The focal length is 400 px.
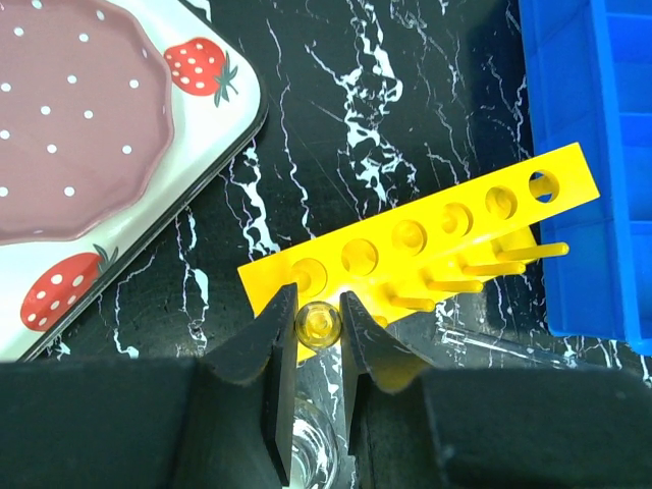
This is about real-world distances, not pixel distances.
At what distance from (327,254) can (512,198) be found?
0.12m

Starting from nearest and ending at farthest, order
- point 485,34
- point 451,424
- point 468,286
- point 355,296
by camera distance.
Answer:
point 451,424 → point 355,296 → point 468,286 → point 485,34

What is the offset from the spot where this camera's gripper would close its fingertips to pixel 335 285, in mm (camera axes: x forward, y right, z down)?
(71, 6, 1)

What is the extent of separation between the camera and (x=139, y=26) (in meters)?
0.29

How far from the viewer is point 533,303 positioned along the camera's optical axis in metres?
0.34

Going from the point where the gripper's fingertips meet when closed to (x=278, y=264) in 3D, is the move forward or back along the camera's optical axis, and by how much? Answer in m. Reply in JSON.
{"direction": "forward", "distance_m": 0.069}

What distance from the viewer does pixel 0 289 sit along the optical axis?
27.7cm

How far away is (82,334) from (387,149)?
10.84 inches

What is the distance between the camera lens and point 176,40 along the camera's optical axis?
1.025 feet

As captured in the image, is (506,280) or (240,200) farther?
(506,280)

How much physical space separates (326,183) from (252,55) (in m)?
0.12

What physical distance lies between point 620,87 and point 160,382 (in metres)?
0.47

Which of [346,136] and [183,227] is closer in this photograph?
[183,227]

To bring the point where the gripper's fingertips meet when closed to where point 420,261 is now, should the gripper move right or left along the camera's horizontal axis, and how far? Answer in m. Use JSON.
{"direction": "right", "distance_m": 0.056}

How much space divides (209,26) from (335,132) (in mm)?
127

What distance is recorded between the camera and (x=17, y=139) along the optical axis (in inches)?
11.08

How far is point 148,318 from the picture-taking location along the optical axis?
29.3 cm

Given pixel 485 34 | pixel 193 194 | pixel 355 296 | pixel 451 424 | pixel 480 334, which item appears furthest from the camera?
pixel 485 34

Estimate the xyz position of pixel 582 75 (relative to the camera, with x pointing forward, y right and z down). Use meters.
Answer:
(0.292, 0.189, -0.128)

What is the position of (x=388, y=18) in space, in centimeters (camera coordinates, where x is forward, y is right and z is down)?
(34.9, 5.4, -20.3)

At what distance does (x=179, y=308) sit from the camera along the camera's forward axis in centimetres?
29.6

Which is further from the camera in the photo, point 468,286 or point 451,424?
point 468,286

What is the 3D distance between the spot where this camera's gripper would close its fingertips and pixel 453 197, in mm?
129

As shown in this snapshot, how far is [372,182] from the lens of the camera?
329mm

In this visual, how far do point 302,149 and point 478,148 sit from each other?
0.15 m

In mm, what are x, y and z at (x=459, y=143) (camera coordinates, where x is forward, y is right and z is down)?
(344, 115, -91)

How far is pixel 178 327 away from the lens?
0.29 m
